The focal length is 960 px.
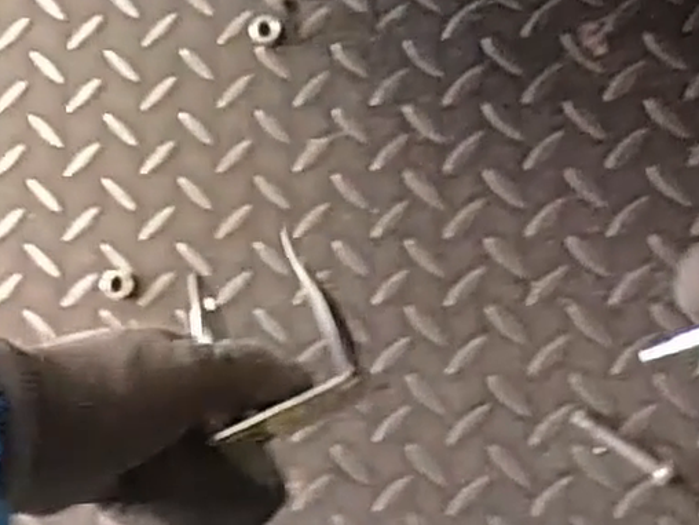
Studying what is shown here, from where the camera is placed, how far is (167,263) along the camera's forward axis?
1.883 feet

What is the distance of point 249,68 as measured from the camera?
22.85 inches

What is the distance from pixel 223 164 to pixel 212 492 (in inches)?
9.36

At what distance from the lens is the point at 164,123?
0.582 meters

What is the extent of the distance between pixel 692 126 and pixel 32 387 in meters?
0.397

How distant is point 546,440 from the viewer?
547 millimetres

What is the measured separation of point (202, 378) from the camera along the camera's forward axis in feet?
1.136

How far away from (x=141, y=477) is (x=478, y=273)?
0.799ft

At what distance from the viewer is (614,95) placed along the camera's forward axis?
557mm

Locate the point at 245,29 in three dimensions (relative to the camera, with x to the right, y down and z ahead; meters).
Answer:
(-0.063, -0.141, 0.581)

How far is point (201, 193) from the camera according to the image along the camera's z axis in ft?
1.886

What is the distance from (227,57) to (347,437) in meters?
0.239

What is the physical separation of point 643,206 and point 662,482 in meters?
0.155

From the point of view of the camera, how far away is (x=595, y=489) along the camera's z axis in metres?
0.541

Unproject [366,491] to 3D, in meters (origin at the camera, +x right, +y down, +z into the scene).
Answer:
(0.010, 0.132, 0.555)

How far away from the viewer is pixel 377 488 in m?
0.554

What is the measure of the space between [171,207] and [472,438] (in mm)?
224

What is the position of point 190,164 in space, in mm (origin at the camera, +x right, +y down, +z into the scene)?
(-95, -59, 577)
